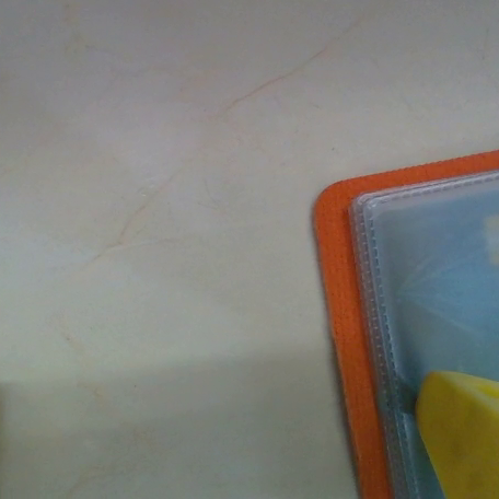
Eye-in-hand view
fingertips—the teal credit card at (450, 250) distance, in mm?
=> 64 mm
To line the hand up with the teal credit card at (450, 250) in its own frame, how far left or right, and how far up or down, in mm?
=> right: 56 mm, up: 28 mm
